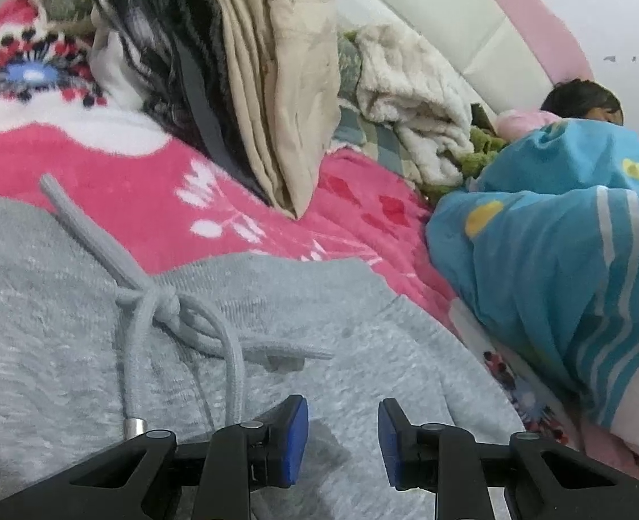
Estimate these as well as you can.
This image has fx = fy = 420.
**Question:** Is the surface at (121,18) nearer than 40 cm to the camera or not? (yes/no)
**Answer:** yes

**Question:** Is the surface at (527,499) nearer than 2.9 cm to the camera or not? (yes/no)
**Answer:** no

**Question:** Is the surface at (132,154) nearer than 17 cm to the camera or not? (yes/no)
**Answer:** no

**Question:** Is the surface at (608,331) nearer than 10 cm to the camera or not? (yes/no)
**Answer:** no

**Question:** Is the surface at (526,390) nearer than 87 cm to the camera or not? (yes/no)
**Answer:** yes

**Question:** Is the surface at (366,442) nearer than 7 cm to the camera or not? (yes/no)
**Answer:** no

